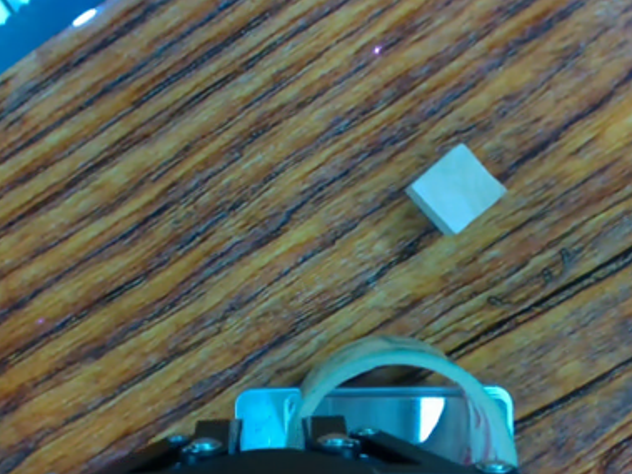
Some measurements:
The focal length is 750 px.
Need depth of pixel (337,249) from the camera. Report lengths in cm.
36.2
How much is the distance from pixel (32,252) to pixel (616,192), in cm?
28.0
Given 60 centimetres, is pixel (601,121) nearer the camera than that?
Yes
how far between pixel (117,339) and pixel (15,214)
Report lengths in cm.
7.9
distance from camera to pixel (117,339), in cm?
36.3
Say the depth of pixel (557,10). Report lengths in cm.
36.2
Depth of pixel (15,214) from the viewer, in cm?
36.3
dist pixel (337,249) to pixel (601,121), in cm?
13.7
